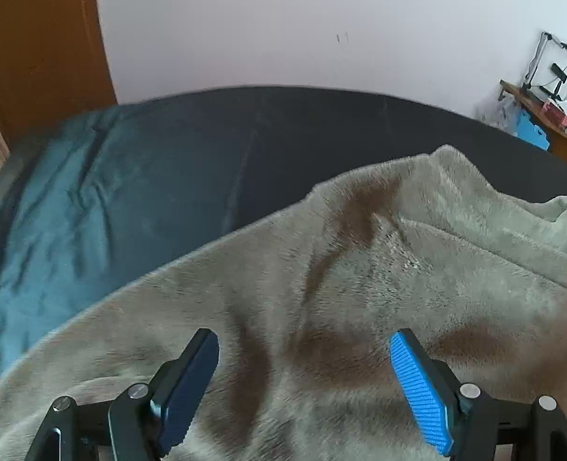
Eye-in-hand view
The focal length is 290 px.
### Tell me: the point at (512, 180) or the point at (286, 280), which is nearer the camera?
The point at (286, 280)

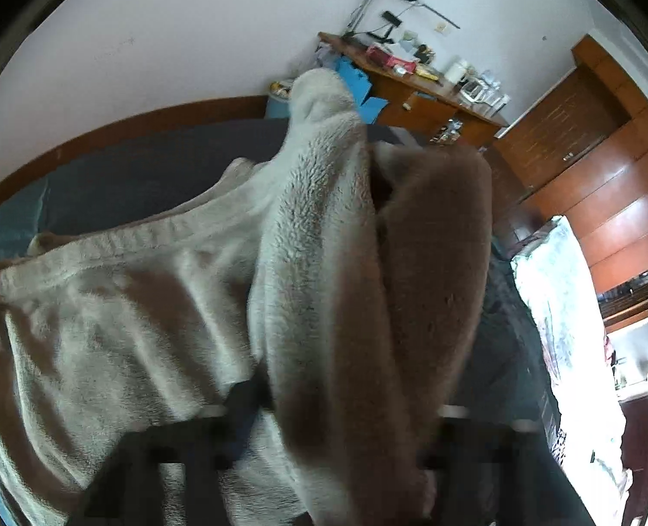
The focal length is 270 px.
### Tell me: the point at (434, 212) or the point at (238, 318), which is nearer the camera?
The point at (434, 212)

